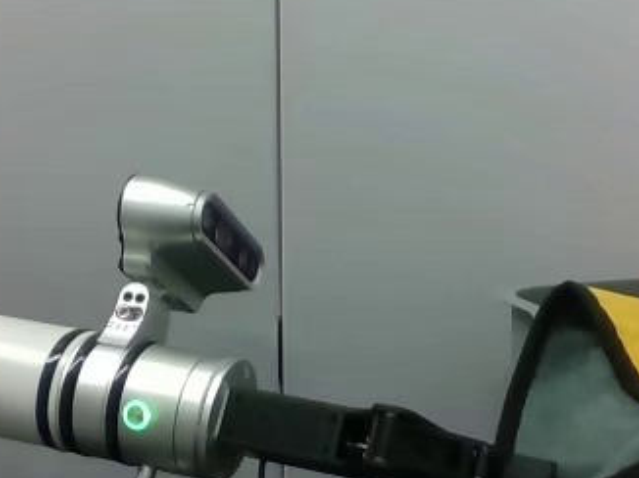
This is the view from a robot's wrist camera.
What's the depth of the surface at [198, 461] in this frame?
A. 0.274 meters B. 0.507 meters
B. 0.507 meters
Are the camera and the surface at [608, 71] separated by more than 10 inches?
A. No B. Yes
B. Yes
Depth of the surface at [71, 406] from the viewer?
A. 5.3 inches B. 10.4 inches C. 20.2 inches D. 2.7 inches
C. 20.2 inches
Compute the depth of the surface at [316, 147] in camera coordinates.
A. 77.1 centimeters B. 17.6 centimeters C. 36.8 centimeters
A. 77.1 centimeters
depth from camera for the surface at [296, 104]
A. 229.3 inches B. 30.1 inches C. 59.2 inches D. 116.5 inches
B. 30.1 inches
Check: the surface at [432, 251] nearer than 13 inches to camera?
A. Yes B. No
B. No
